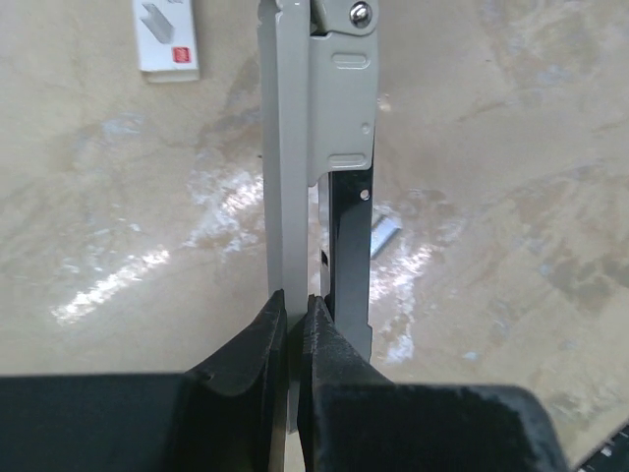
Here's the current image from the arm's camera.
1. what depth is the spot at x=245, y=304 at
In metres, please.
0.224 m.
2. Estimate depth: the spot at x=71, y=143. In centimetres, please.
21.2 cm.
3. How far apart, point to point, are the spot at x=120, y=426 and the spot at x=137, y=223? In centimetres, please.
20.6 cm.
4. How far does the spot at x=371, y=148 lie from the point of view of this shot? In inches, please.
4.6 in.
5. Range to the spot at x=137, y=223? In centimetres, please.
21.6 cm.
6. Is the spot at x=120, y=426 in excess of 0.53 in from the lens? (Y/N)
Y.
